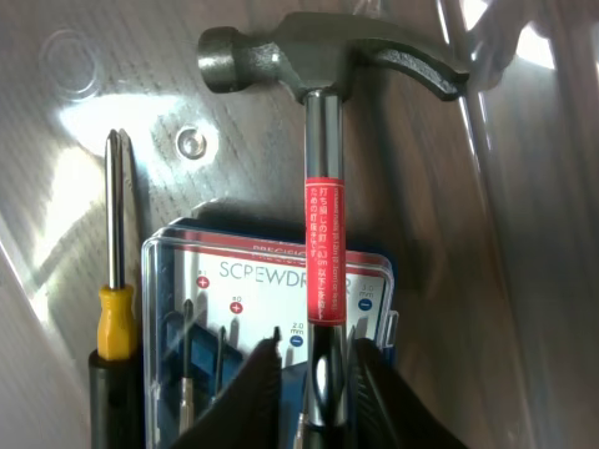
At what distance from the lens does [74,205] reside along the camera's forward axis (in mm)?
140

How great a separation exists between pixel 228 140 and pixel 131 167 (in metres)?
0.034

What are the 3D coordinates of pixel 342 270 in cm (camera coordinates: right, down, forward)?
(1.0, 1.0, 9.3)

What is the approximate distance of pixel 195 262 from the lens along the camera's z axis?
0.128m

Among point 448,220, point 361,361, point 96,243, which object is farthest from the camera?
point 96,243

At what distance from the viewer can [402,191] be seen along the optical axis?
0.122 m

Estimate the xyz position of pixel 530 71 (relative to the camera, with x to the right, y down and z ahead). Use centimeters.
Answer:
(6.4, -4.2, 10.8)

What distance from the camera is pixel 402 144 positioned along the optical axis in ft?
0.387

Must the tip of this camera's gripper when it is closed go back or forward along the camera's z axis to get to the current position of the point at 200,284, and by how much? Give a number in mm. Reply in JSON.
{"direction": "forward", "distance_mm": 34}

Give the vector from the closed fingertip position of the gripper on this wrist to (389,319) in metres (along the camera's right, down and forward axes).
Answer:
(0.024, -0.006, 0.026)

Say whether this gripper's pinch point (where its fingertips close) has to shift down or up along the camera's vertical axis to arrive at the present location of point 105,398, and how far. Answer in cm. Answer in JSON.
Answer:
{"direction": "down", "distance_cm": 2.2}

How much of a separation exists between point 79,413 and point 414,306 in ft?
0.456

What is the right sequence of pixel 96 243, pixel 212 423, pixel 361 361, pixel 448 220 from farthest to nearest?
pixel 96 243 → pixel 448 220 → pixel 361 361 → pixel 212 423

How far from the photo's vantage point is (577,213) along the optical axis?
116 mm

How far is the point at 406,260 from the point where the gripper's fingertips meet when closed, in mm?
50

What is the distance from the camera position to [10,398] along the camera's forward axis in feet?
0.549

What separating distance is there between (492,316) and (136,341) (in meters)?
0.118

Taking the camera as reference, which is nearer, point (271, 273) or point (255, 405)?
point (255, 405)

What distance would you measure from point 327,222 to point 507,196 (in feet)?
0.200

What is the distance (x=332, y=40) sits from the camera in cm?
9.3

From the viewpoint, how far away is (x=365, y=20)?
0.098m

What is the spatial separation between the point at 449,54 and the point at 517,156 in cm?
3.5

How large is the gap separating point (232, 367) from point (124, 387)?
0.036 m

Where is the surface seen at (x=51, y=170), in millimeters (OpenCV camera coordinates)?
(-83, -18, 137)

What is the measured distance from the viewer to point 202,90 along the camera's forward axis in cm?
12.3

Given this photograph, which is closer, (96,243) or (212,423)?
(212,423)

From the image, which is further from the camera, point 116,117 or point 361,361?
point 116,117
